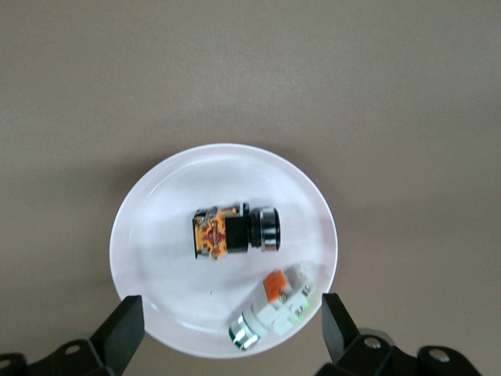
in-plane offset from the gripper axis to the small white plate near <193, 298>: left by 4.0 centimeters, then down by 4.7 centimeters
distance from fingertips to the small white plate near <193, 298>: 11.5 centimeters
